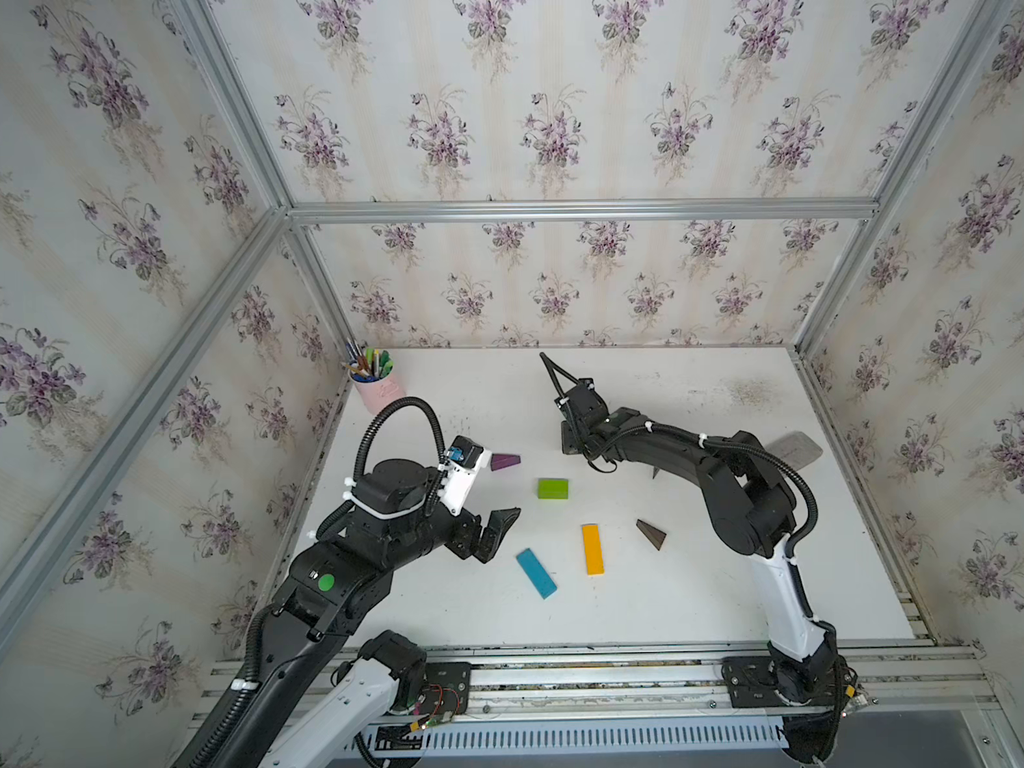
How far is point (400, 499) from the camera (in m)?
0.486
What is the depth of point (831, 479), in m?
1.003
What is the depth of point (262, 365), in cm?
90.9
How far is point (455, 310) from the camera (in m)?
1.176
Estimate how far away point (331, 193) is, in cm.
94.5
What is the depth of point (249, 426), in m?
0.885
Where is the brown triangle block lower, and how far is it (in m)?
(656, 537), 0.882 m
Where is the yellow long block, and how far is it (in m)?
(590, 532), 0.907 m
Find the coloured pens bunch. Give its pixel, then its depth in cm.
(365, 365), 104.1 cm
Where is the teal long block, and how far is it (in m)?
(526, 558), 0.871 m
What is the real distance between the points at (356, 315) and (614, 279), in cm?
63.8
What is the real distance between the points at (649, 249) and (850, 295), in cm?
48.3
